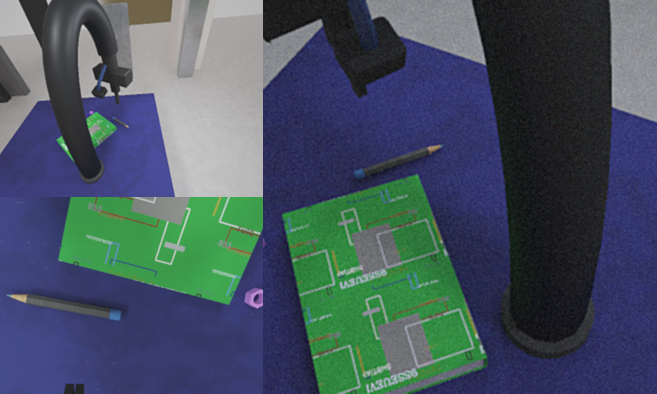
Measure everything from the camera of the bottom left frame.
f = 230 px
| the pencil at pixel x=68, y=306 → the nut at pixel x=260, y=299 length | 18.5 centimeters |
| depth to the point at x=125, y=240 | 18.8 centimeters |
| the nut at pixel x=260, y=299 depth | 24.1 centimeters |
| camera proximity the point at x=51, y=238 vs the point at x=177, y=329 | The point at x=51, y=238 |
| camera depth of the pencil at pixel x=68, y=306 | 20.7 centimeters |
| d(the point at x=48, y=360, the point at x=16, y=307) | 6.4 centimeters |
